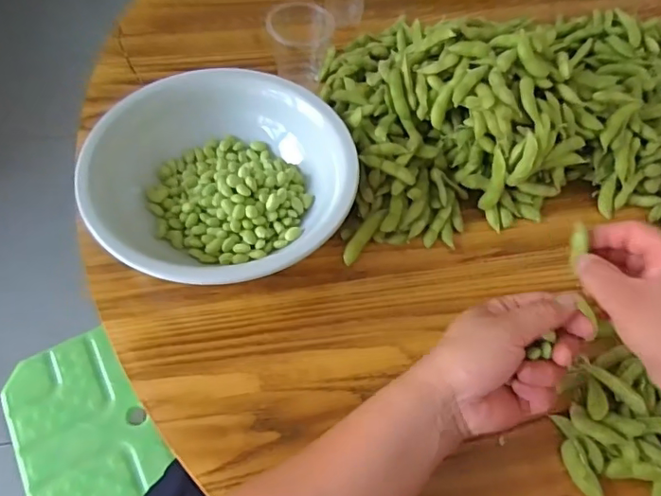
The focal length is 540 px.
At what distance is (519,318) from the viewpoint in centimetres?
33.7

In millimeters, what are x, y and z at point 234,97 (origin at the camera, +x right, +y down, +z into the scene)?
(-92, -143, 512)

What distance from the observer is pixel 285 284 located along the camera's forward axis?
45.8 cm

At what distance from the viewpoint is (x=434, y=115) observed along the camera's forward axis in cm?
48.9

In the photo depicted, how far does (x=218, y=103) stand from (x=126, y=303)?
0.203 meters

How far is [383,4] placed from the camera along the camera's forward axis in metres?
0.693

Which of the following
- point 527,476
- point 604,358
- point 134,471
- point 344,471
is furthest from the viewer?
point 134,471

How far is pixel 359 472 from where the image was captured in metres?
0.323

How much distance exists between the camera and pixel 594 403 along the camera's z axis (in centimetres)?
40.5

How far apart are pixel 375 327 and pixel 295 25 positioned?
31.8 centimetres

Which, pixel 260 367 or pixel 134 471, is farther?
pixel 134 471

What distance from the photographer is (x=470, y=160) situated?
502mm

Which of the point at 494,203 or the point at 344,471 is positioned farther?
the point at 494,203

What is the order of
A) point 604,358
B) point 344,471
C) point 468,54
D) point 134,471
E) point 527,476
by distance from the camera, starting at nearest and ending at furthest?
point 344,471, point 527,476, point 604,358, point 468,54, point 134,471

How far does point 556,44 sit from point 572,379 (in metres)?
0.400

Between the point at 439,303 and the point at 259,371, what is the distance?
0.161 meters

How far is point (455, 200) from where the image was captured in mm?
500

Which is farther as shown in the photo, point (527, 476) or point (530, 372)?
point (527, 476)

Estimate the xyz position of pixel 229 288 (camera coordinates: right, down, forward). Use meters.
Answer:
(-0.084, 0.034, 0.449)

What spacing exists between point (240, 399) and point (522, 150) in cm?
31.3

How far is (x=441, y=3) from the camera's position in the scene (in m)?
0.713

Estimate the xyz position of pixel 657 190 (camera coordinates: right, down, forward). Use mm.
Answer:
(313, -55, 514)

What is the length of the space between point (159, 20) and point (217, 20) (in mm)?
67
